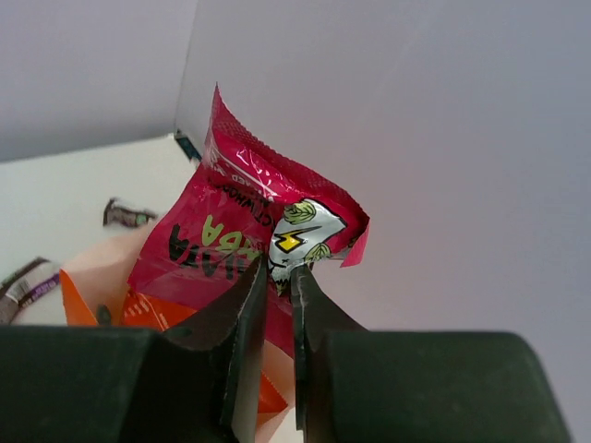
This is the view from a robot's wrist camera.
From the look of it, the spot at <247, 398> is 8 cm from the camera.
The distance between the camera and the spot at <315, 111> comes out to 55 cm.
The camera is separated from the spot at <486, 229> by 42 cm.
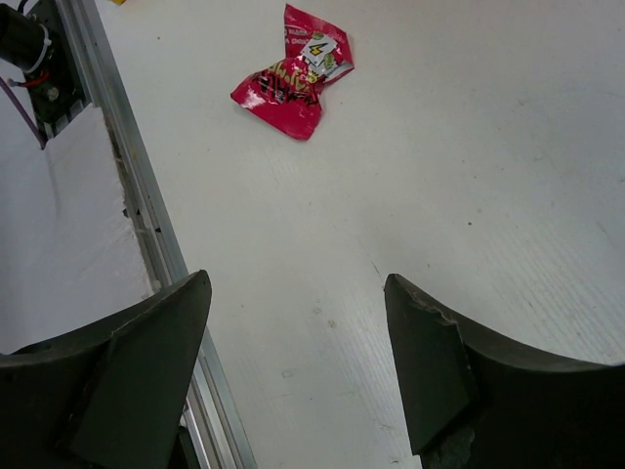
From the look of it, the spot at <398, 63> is 30 cm from the camera.
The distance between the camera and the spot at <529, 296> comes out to 24 cm.
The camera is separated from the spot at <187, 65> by 40 cm.
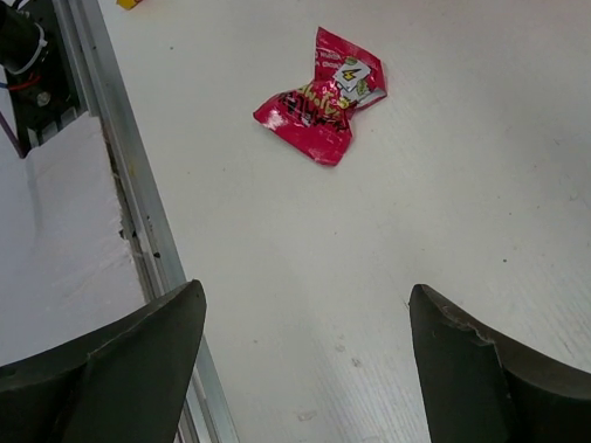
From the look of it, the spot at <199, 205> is 41 cm from the camera.
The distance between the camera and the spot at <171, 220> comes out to 42 cm.
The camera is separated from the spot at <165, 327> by 11 cm.
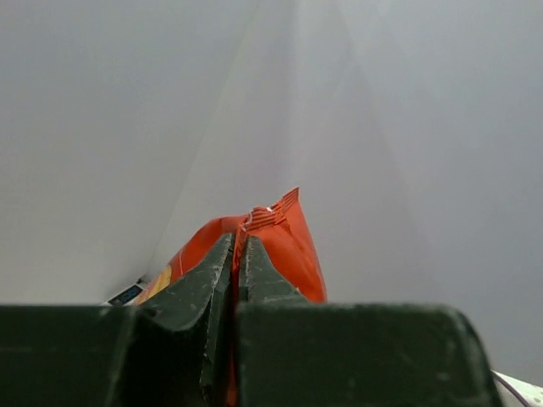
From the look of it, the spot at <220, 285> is 9 cm from the camera.
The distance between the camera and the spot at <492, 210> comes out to 77 cm.
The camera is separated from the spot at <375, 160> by 82 cm.
